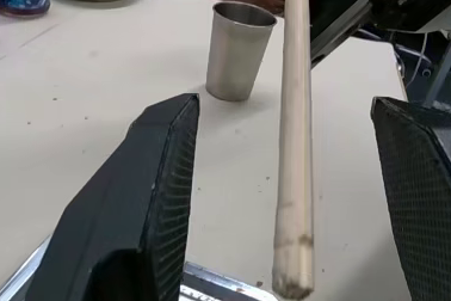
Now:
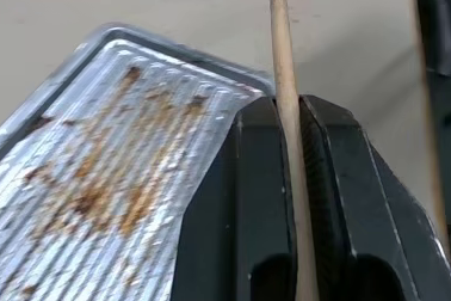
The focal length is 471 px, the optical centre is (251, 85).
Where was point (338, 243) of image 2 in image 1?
on the gripper
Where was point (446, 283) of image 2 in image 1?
on the gripper
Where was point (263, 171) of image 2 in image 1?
on the gripper
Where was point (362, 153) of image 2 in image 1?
on the gripper
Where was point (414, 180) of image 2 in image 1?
out of view
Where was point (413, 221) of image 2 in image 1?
on the gripper
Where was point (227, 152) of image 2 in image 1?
on the gripper
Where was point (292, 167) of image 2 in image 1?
on the gripper
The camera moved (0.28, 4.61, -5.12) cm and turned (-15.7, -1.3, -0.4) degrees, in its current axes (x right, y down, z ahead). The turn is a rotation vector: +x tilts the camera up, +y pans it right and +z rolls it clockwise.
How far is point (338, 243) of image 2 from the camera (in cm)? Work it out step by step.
Match in image 1: it moves with the camera, so can't triangulate
Estimated depth ≈ 6.1 cm
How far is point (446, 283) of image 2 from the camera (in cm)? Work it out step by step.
Match in image 1: it moves with the camera, so can't triangulate
Estimated depth ≈ 5.8 cm
